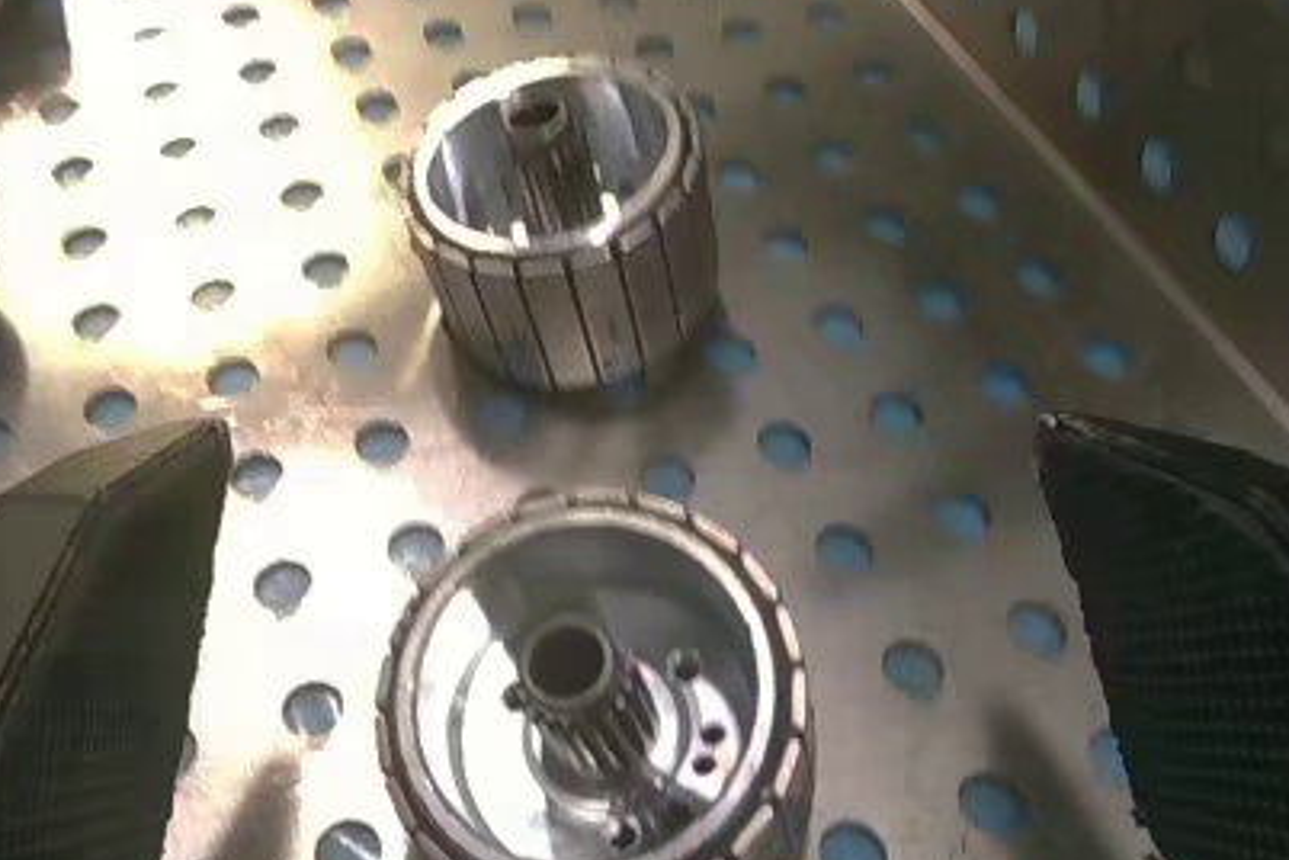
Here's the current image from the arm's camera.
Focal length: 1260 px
The width across the metal roller near 562,213 works out to 4cm.
Between the perforated silvery steel tray and the metal roller near 562,213, the lens is nearest to the metal roller.
